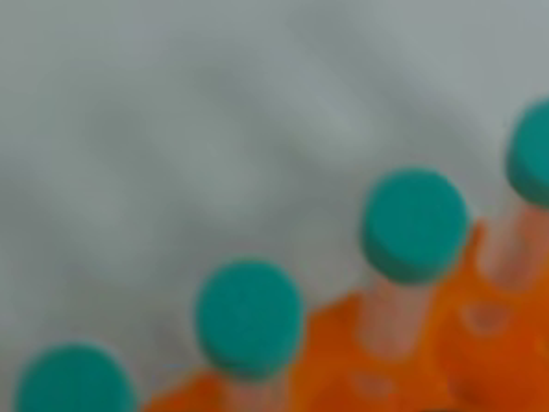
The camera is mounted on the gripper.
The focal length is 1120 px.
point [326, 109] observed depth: 39 cm.
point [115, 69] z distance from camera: 39 cm.
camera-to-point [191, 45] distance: 40 cm.
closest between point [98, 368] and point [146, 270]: Point [98, 368].
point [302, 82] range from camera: 39 cm.
